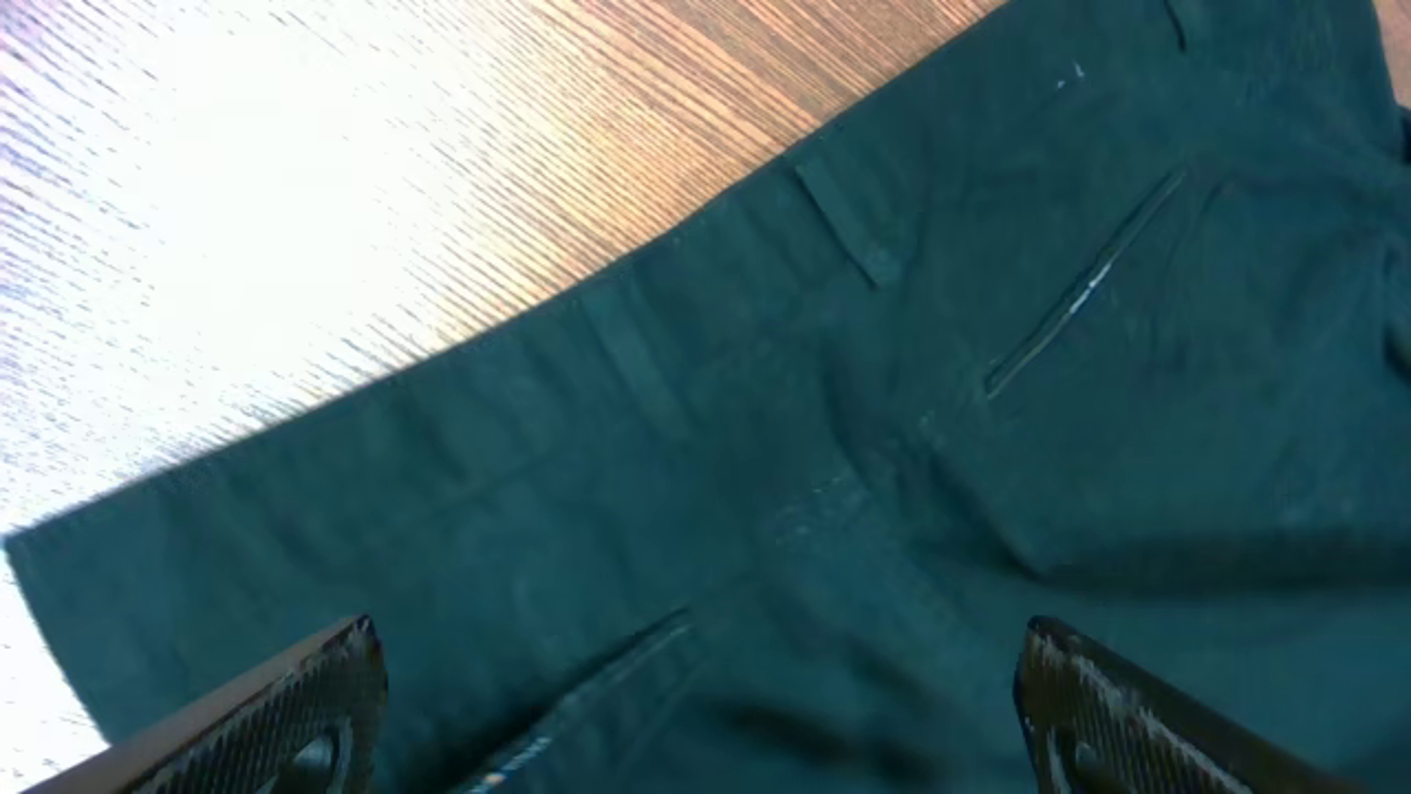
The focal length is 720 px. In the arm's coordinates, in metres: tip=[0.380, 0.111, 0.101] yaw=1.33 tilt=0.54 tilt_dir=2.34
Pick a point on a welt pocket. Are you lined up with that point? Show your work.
Welt pocket: pixel (576, 750)
Going straight down, the gripper lands at: (583, 514)
Gap right in the picture ≈ -0.002 m
Gap up in the picture ≈ -0.067 m
Picture right, in the arm's axes = (cos(yaw), sin(yaw)) = (cos(1.33), sin(1.33)) = (0.238, 0.971)
Picture up, in the arm's axes = (-sin(yaw), cos(yaw)) = (-0.971, 0.238)
Move = gap right * picture right + gap up * picture up = -0.002 * (0.238, 0.971) + (-0.067) * (-0.971, 0.238) = (0.065, -0.018) m
New position = tip + move = (0.380, 0.111) + (0.065, -0.018) = (0.445, 0.093) m
Length of the move = sqrt(0.065^2 + (-0.018)^2) = 0.067 m
Lined up (within 0.02 m)? 0.067 >= 0.02, so no
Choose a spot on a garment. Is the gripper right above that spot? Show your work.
Garment: pixel (982, 387)
Going straight down, the gripper lands at: (583, 514)
Gap right in the picture ≈ 0.135 m
Gap up in the picture ≈ 0.037 m
Picture right, in the arm's axes = (cos(yaw), sin(yaw)) = (cos(1.33), sin(1.33)) = (0.238, 0.971)
Picture up, in the arm's axes = (-sin(yaw), cos(yaw)) = (-0.971, 0.238)
Move = gap right * picture right + gap up * picture up = 0.135 * (0.238, 0.971) + 0.037 * (-0.971, 0.238) = (-0.004, 0.140) m
New position = tip + move = (0.380, 0.111) + (-0.004, 0.140) = (0.376, 0.251) m
Length of the move = sqrt((-0.004)^2 + 0.140^2) = 0.140 m
Lined up (within 0.02 m)? 0.140 >= 0.02, so no
